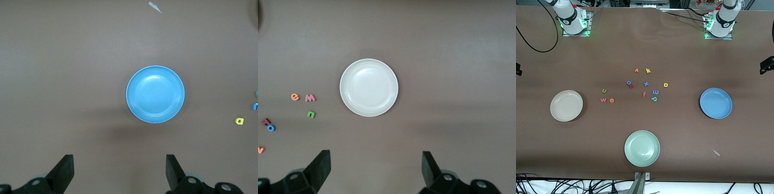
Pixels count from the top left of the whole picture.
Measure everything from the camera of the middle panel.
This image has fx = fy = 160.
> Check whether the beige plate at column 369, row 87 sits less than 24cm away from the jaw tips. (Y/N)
N
